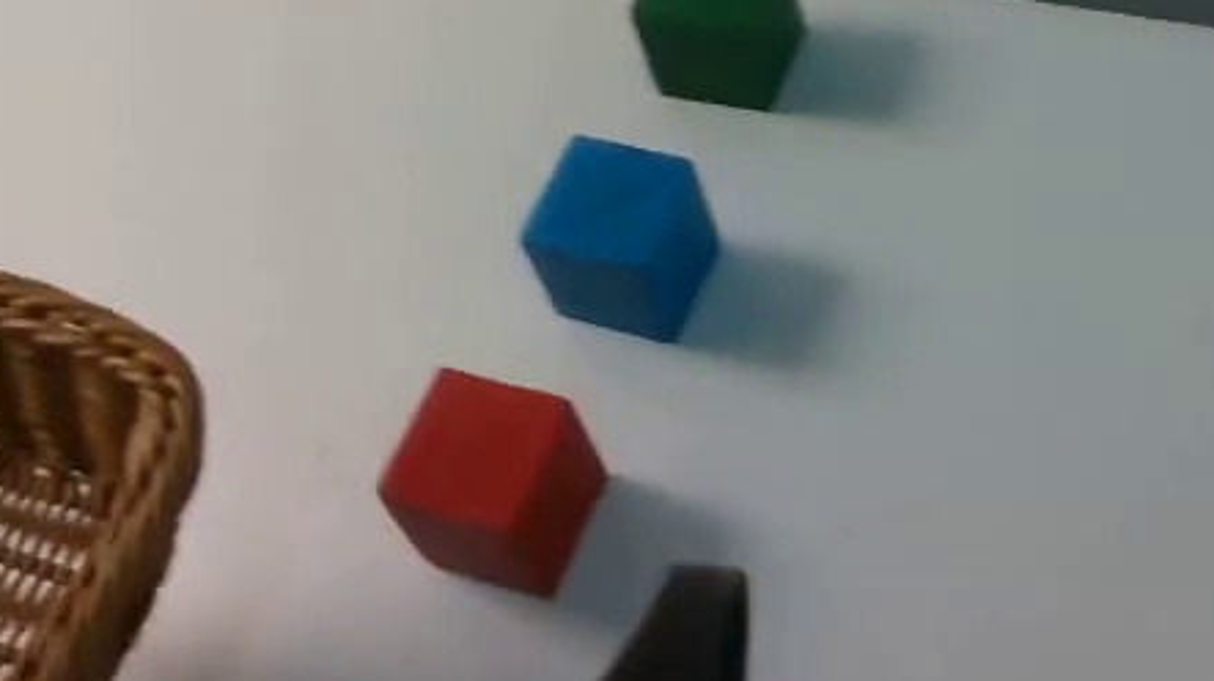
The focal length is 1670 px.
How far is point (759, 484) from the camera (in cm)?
57.6
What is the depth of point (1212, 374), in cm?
57.6
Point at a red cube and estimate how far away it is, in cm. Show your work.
Location: (495, 479)
Edge pixels: (404, 437), (586, 522)
Apparent size = √((586 - 404)² + (522 - 437)²) = 201 px
Physical size ≈ 6.7 cm
Distance = focal length × physical size / apparent size = 1670 × 6.7 / 201 = 55.7 cm
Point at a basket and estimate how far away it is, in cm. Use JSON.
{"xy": [67, 410], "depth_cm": 55.5}
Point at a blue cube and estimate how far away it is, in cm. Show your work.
Location: (616, 234)
Edge pixels: (534, 212), (711, 261)
Apparent size = √((711 - 534)² + (261 - 212)²) = 184 px
Physical size ≈ 6.9 cm
Distance = focal length × physical size / apparent size = 1670 × 6.9 / 184 = 62.6 cm
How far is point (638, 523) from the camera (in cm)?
57.4
